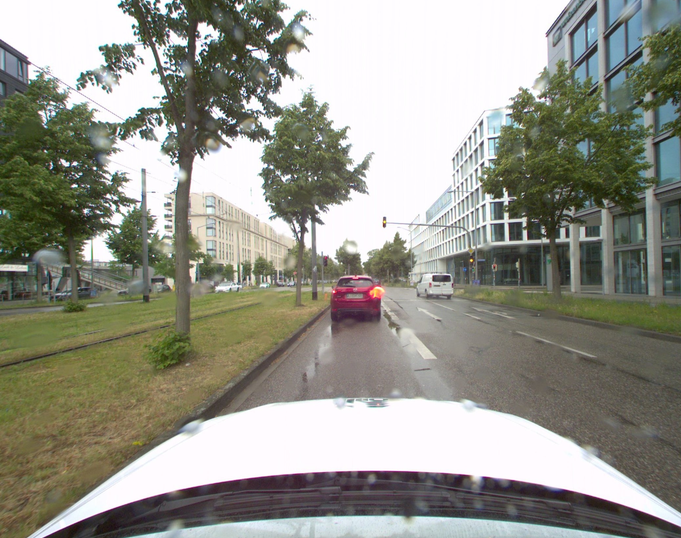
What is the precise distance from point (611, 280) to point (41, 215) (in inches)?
1419

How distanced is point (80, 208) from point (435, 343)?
18.5 metres

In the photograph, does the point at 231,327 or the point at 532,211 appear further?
the point at 532,211

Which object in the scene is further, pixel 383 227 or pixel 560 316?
pixel 383 227

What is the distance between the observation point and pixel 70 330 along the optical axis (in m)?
10.1

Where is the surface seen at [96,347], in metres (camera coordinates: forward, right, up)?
(7.49, -5.49, -1.76)

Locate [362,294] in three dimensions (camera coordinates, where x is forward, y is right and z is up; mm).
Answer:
(11140, 808, -880)

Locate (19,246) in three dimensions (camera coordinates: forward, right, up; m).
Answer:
(24.98, -23.64, 1.61)

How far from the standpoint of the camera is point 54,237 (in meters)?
25.8

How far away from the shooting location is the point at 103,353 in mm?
6572

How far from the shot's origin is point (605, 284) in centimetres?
2489

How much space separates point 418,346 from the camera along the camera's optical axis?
22.5ft

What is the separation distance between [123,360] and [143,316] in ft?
27.5

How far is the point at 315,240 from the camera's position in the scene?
20.5m

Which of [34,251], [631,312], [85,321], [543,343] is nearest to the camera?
[543,343]

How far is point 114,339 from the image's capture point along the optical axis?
26.5 ft

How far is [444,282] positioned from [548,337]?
587 inches

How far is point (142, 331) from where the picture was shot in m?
9.67

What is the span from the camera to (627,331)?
834 centimetres

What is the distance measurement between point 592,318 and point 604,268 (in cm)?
1999

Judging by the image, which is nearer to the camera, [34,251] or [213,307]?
[213,307]

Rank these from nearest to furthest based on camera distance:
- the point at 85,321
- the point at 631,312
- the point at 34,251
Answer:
the point at 631,312 → the point at 85,321 → the point at 34,251

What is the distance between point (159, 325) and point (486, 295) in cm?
1847
